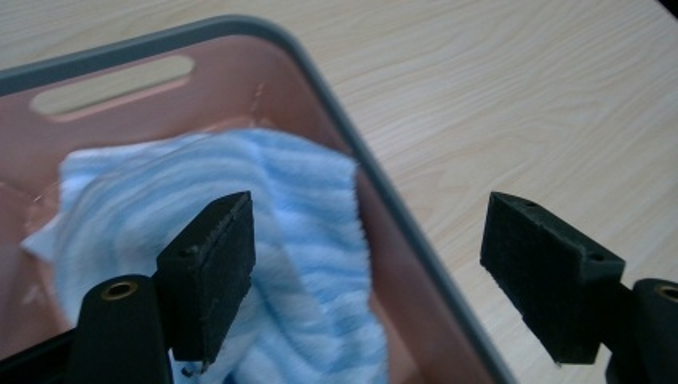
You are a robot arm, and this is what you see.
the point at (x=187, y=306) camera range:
7 centimeters
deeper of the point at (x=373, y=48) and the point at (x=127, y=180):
the point at (x=373, y=48)
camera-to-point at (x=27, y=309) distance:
20 centimeters
